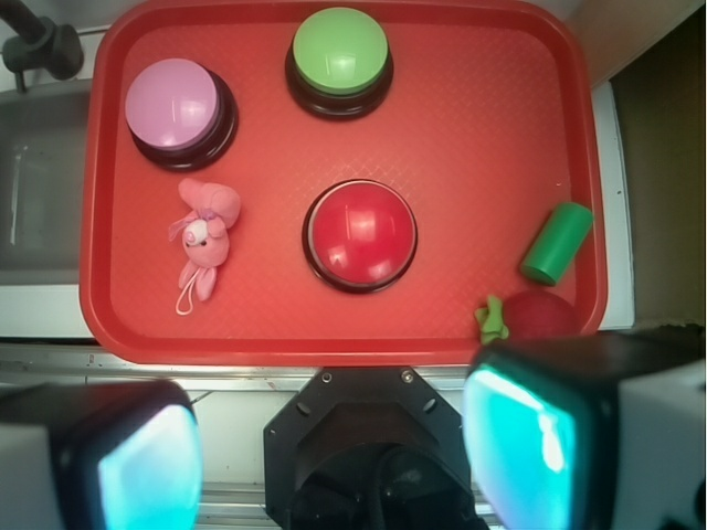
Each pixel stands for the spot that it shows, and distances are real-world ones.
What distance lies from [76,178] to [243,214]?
159 mm

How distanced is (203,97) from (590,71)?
32.5cm

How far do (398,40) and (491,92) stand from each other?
9.3 centimetres

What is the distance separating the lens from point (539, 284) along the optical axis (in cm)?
29.5

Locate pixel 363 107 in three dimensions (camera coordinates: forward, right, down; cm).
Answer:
(29.4, 2.3, -13.3)

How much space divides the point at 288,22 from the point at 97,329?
0.304 metres

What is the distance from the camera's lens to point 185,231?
272mm

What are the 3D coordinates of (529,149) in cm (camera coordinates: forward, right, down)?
(30.5, 16.7, -10.4)

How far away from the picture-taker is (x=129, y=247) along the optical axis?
294 millimetres

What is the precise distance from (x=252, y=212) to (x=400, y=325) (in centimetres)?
15.1

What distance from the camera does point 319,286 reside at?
294 millimetres

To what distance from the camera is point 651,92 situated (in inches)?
10.70

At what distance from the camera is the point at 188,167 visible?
29.0 cm

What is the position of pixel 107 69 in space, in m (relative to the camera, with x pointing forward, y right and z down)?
(0.295, -0.196, -0.173)

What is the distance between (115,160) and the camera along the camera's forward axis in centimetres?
29.8

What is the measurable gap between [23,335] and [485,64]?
47.2 centimetres

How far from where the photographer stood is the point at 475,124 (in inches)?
12.01

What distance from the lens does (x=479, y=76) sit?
12.12 inches
